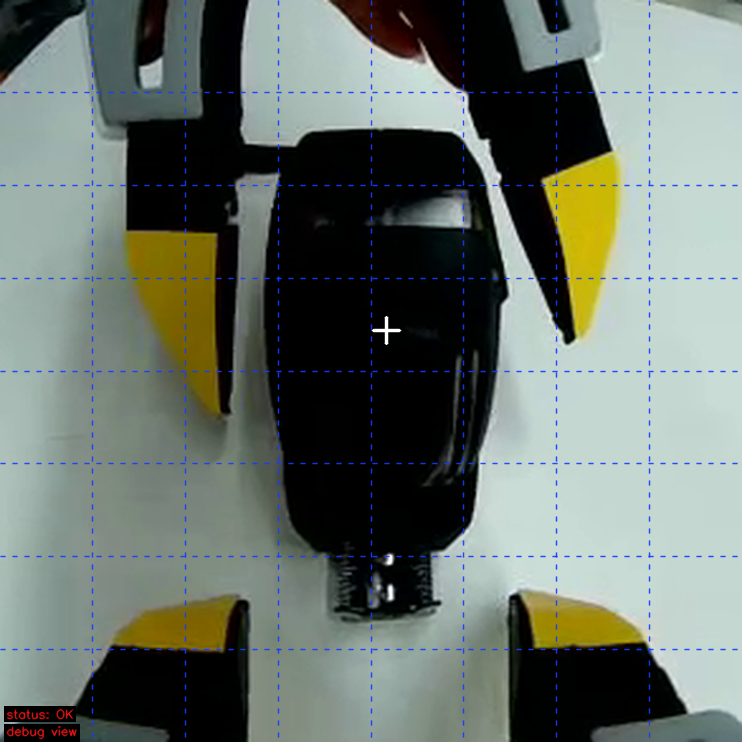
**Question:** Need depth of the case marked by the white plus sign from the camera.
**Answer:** About 9.0cm

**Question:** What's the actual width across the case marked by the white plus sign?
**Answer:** About 4.3cm

